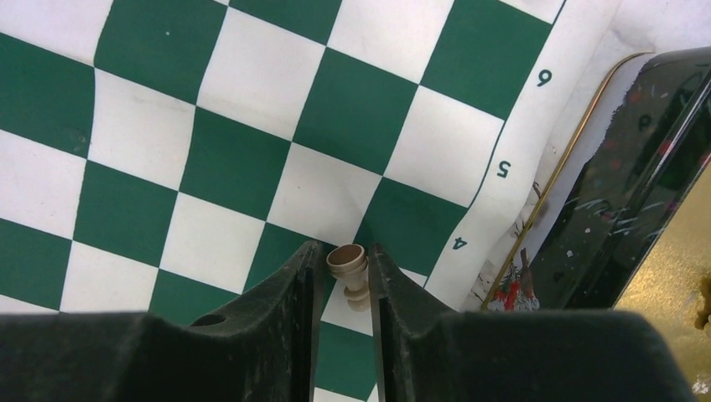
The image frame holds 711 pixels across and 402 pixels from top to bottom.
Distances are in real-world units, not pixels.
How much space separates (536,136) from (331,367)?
13.7 centimetres

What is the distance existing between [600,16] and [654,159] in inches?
2.40

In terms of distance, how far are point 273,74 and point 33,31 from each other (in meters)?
0.086

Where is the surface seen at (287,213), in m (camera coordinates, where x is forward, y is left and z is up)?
(0.150, 0.029, -0.004)

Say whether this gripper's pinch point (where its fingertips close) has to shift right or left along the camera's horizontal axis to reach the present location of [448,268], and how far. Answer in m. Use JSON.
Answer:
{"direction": "right", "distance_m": 0.045}

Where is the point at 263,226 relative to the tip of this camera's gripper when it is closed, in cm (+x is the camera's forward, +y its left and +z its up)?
(0.3, 3.4, 0.9)

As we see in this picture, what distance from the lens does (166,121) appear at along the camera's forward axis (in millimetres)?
138

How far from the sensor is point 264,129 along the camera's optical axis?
0.140 metres

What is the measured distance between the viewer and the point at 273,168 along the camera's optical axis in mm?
144

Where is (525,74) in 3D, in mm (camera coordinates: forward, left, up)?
(136, -63, 48)

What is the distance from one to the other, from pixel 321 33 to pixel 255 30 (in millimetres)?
24

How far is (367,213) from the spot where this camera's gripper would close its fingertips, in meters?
0.017

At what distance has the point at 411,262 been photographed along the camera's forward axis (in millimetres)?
158

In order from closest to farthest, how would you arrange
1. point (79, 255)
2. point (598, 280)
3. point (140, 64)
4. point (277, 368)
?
point (277, 368), point (598, 280), point (140, 64), point (79, 255)

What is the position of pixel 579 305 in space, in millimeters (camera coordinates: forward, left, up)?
(113, -70, -32)

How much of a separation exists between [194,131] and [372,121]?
2.71 inches

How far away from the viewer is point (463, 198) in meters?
0.149

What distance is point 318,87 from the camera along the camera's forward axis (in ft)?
0.446

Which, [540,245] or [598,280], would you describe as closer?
[598,280]

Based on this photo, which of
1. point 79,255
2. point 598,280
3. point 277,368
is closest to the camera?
point 277,368

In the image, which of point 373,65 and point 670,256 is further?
point 670,256

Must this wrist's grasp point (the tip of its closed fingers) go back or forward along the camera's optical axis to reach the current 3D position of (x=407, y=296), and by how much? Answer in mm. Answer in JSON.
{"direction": "back", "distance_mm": 61}

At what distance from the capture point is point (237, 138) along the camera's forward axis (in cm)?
14.1

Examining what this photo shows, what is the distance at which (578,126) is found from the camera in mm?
143

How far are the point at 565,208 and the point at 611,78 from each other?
0.053 metres

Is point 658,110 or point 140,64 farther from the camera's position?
point 140,64

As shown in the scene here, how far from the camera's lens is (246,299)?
87 millimetres
